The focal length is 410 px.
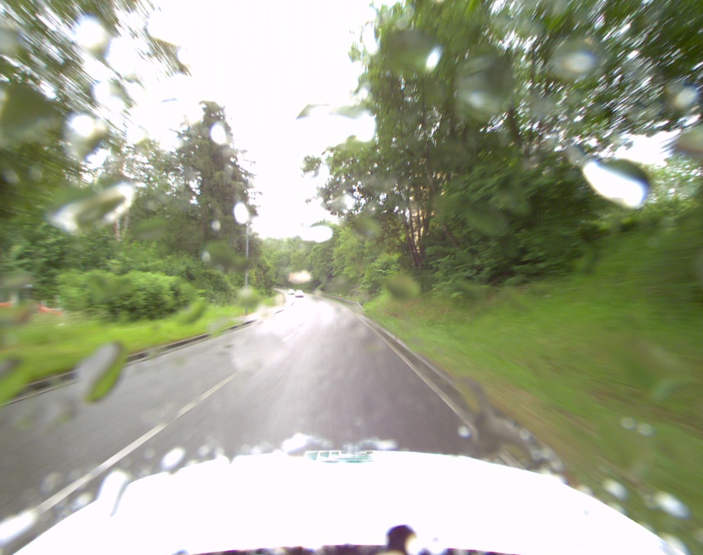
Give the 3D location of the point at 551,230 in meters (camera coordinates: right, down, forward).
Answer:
(7.03, -1.60, 15.01)

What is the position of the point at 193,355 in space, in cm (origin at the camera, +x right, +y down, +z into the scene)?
(-426, 206, 1076)

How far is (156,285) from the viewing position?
2192 cm

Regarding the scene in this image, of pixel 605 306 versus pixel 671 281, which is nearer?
pixel 671 281

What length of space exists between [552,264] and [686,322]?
21.8ft

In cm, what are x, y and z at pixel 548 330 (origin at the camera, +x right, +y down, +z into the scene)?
(502, 136, 1079)

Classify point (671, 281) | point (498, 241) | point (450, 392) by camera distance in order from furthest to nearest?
1. point (498, 241)
2. point (671, 281)
3. point (450, 392)

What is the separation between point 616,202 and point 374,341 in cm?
5510

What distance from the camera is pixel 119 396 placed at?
6.35 m

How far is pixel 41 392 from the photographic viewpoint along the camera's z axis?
21.7 ft

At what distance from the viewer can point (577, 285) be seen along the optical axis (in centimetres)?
1334

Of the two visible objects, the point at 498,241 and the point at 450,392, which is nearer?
the point at 450,392

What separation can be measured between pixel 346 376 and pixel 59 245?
3151 cm

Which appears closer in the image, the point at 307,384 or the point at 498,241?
the point at 307,384

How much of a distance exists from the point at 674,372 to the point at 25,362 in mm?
11139

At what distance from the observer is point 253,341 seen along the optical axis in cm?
1382

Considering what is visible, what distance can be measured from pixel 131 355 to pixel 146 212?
46.3 metres

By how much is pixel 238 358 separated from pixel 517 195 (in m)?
10.5

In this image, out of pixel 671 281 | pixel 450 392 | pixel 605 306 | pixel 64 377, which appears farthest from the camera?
pixel 605 306

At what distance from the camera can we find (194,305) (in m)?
30.4

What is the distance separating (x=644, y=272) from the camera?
32.3 ft

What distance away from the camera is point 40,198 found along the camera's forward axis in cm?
1022

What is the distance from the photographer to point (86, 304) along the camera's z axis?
1774 centimetres
